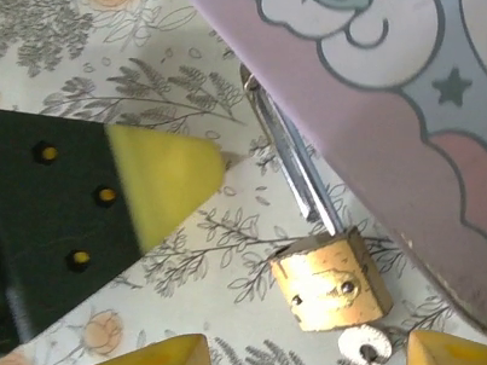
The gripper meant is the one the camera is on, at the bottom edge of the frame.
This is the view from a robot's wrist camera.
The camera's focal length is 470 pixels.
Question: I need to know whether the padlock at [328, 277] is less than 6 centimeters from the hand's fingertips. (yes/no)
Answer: Yes

